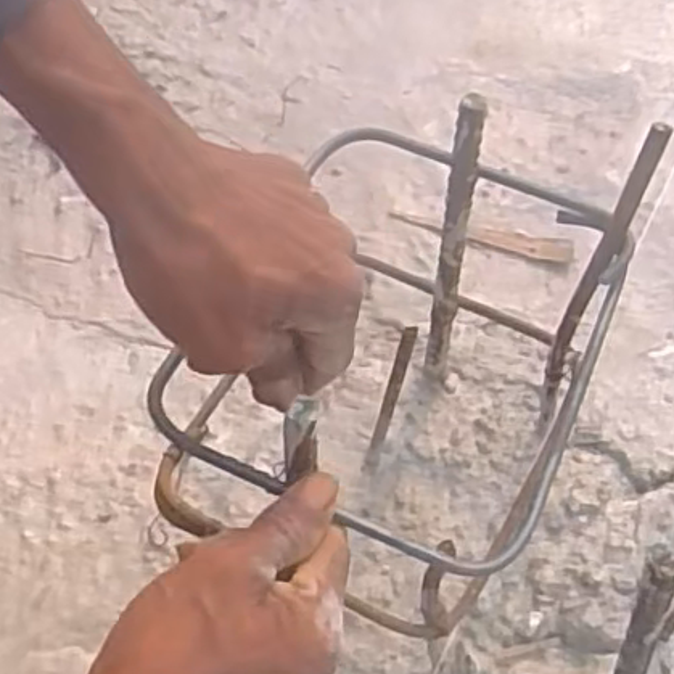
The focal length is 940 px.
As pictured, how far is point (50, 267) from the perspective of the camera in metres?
0.729

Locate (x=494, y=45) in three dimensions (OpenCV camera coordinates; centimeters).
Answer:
(15.1, -27.7, 89.4)

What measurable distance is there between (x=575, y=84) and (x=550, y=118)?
0.065m

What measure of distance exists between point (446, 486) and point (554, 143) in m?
0.358

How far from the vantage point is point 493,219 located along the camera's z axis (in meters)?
0.765

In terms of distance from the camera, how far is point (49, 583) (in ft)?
1.889

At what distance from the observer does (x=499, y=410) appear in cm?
64.7

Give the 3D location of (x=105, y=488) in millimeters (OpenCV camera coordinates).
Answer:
(-148, 97, 616)

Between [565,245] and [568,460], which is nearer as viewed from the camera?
[568,460]

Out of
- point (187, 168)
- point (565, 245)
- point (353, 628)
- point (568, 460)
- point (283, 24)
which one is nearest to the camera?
point (187, 168)

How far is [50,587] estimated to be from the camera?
57.3 cm

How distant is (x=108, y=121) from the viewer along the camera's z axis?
318 mm

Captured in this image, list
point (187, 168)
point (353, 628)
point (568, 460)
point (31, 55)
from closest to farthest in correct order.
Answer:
1. point (31, 55)
2. point (187, 168)
3. point (353, 628)
4. point (568, 460)

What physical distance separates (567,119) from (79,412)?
1.609 feet

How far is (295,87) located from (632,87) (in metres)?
0.316

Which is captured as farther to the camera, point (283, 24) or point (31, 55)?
point (283, 24)

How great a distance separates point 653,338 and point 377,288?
213mm

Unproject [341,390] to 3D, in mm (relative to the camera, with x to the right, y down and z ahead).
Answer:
(4, 37, 658)

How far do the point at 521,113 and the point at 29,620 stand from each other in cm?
57.7

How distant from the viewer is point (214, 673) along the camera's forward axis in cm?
34.2

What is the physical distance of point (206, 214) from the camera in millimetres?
341

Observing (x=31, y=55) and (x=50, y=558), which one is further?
(x=50, y=558)

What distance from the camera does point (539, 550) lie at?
587 millimetres
